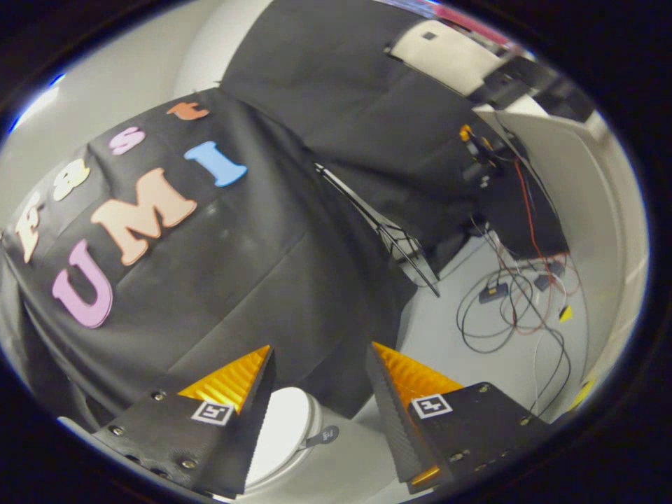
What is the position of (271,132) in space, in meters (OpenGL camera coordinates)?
(-0.347, 0.778, -1.094)

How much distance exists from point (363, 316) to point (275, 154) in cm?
99.4

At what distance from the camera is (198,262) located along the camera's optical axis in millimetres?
737

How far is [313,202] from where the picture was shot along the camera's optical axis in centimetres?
105.0

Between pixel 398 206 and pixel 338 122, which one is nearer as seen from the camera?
pixel 338 122

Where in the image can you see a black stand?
[404,252]

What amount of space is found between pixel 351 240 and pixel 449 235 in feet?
2.12

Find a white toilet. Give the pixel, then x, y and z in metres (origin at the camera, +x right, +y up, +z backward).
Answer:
(284, 430), at (-0.095, -0.417, -0.319)

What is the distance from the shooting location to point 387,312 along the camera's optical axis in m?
1.08

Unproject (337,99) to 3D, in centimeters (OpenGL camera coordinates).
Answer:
(3.0, 91.2, -93.9)

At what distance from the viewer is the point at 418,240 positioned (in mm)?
1325

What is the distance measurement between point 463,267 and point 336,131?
1094 mm

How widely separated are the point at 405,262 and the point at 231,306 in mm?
1015

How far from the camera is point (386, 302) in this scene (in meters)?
1.09

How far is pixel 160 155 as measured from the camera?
76.2 cm

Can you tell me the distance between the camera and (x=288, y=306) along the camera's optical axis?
843 millimetres

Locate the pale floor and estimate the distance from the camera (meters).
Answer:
(446,337), 0.823 meters

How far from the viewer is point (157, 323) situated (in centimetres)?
58.9

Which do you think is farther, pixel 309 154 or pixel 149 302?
pixel 309 154

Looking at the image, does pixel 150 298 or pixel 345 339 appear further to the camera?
pixel 345 339
